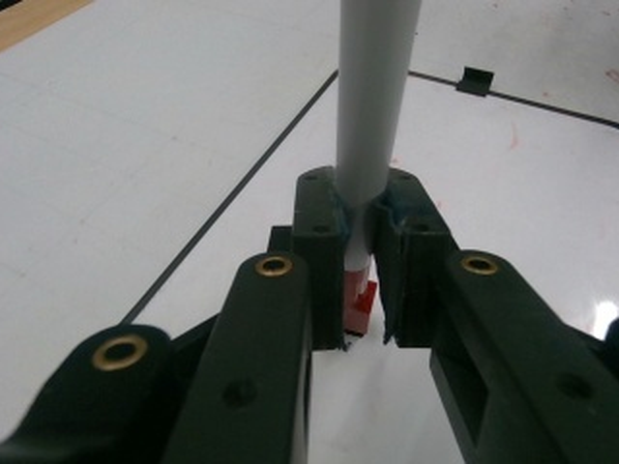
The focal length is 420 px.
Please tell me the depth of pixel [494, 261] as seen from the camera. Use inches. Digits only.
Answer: 2.8
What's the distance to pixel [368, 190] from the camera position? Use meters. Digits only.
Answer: 0.091
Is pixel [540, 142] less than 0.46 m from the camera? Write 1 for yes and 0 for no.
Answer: 1
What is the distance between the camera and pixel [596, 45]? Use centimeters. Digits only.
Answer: 24.6
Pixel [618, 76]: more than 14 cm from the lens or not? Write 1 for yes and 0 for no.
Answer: 1
